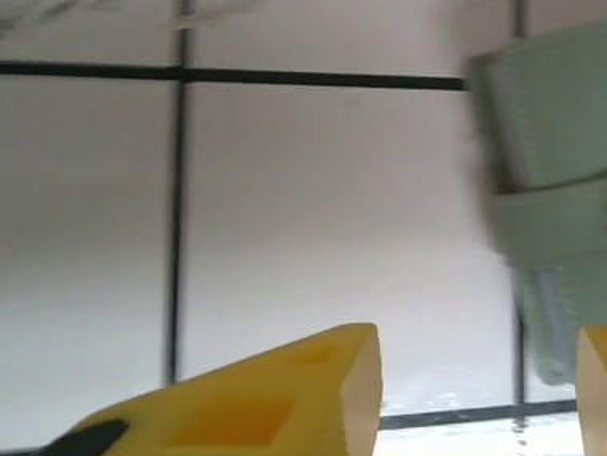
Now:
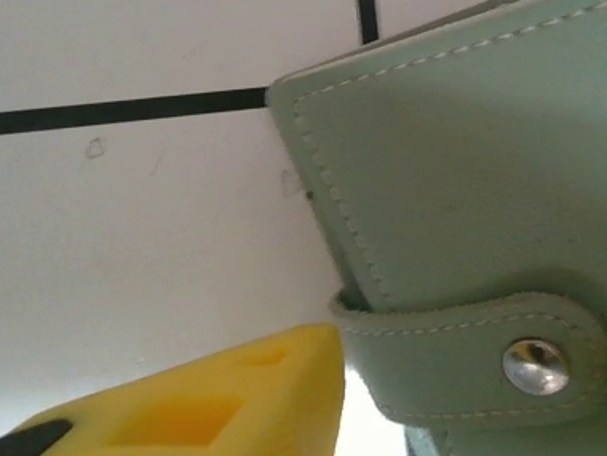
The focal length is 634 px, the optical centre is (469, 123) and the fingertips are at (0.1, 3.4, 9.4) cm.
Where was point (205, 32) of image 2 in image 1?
[424, 41]
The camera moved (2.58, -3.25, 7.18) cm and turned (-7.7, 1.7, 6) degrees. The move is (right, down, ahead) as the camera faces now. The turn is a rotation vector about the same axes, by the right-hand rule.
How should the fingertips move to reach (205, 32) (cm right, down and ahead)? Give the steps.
Same point in image 1: (424, 41)
Lens distortion: small
Without the rotation = (424, 41) rotated by (7.7, -1.7, -6) degrees = (390, -42)
Disparity in x = 390 - 205 = 185 px
Pixels from centre = 390 - 469 = -79 px
Depth = (focal length · move right - pixels from centre · move ahead) / disparity = (634 · 2.58 - (-79) · 7.18) / 185 = (1635.72 - (-567.22)) / 185 = 2202.94 / 185 = 11.9 cm
Right of the camera = (x - centre x) · depth / focal length = (205 - 469) · 11.9 / 634 = -5.0 cm
Down from the camera = (y - centre y) · depth / focal length = (32 - 123) · 11.9 / 634 = -1.7 cm
Offset = (right, down, depth) - fingertips = (-5.0, -1.7, 11.9) - (0.1, 3.4, 9.4) = (-5.1, -5.1, 2.5) cm
Between the fingers? no
